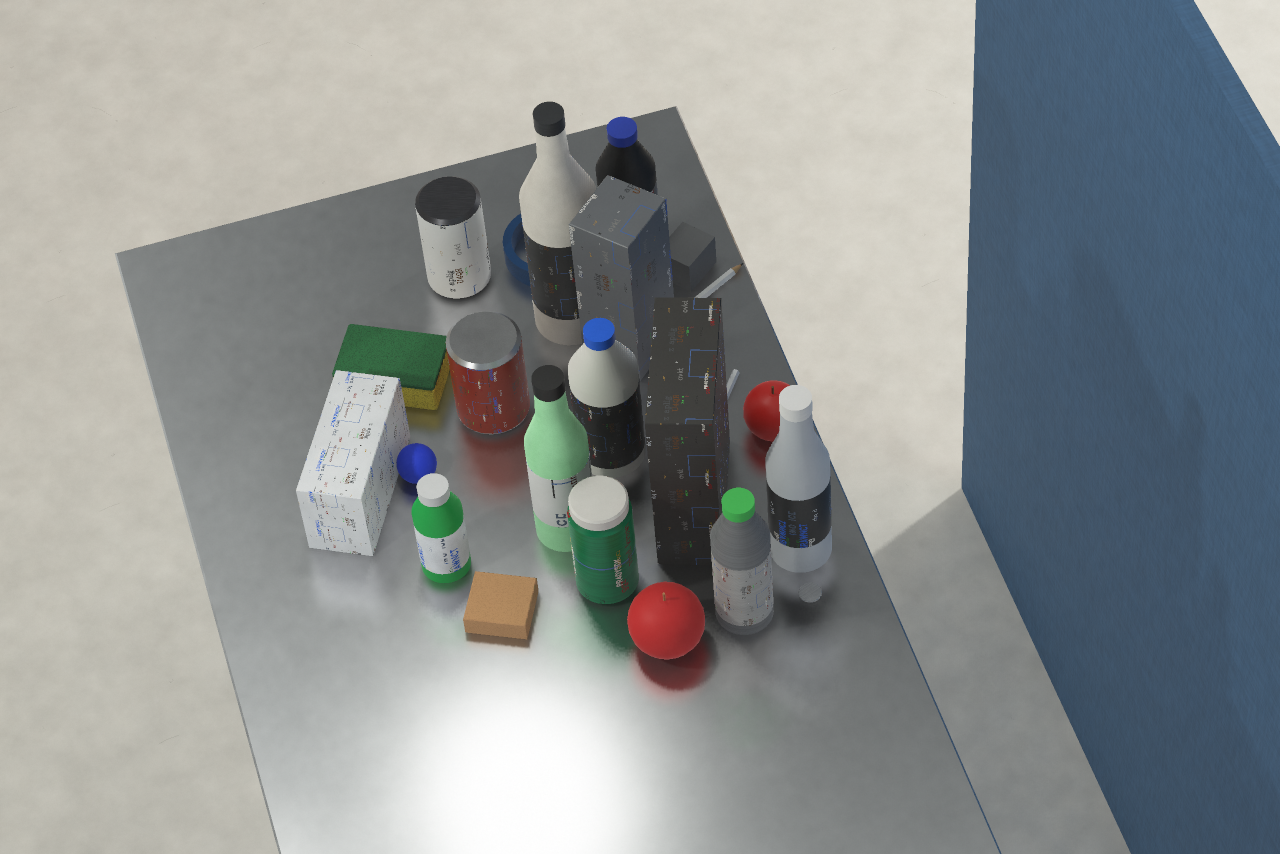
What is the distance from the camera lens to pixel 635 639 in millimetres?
3083

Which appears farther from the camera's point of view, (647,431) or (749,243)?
(749,243)

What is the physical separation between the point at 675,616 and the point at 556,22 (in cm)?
193.7

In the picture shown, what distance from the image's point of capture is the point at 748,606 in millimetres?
3086

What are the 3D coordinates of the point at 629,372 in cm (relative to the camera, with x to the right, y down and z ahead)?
(-1.0, -5.2, 314.9)

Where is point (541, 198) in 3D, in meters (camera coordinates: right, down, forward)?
(-0.095, -0.221, 3.198)

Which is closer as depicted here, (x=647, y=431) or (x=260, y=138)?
(x=647, y=431)

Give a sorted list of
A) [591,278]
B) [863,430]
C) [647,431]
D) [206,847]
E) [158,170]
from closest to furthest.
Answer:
[647,431], [591,278], [206,847], [863,430], [158,170]

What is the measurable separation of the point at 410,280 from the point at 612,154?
27.5 cm

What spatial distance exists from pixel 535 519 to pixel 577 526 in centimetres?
12.5

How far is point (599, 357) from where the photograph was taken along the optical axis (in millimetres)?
3128

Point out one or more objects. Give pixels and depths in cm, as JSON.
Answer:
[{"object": "bottle", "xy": [440, 530], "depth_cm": 311.3}, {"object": "box", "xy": [622, 262], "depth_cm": 318.1}]

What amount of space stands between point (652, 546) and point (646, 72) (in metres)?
1.69

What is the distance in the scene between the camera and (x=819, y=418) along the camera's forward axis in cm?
435.5

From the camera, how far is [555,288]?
10.778 ft

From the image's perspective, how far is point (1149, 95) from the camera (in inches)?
121.57

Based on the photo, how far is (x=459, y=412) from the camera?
10.776ft

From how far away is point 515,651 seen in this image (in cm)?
312.6
